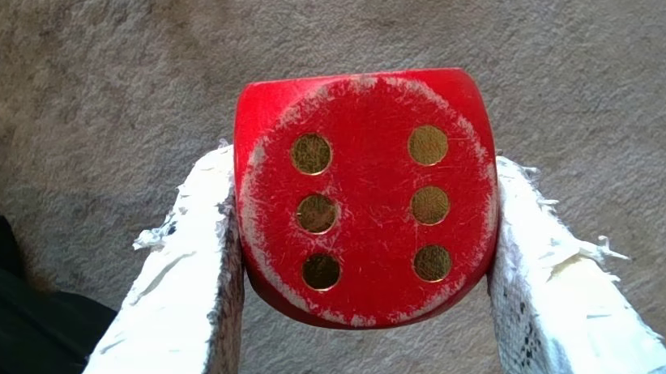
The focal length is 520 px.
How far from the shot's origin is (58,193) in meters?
0.502

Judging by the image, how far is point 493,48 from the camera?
485 millimetres

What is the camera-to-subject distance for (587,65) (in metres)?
0.491

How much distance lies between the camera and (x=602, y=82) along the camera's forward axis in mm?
495

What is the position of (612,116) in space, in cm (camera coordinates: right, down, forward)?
(26.5, -6.6, 50.3)

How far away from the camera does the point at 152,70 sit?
0.479 m

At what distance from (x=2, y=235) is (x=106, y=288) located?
0.360 ft

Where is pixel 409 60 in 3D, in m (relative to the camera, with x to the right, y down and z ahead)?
(0.069, -0.116, 0.484)

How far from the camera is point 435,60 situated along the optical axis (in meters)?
0.484

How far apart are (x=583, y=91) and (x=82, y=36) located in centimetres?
46.8

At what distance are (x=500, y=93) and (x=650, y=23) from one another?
5.84 inches

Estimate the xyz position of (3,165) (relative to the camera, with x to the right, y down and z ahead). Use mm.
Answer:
(-322, -21, 494)

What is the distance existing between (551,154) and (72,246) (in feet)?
1.580

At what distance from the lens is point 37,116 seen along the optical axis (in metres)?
0.485

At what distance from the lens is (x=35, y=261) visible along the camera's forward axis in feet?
1.698

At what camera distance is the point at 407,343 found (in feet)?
1.797

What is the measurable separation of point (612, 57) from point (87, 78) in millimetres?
488

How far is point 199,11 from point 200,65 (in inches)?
1.85
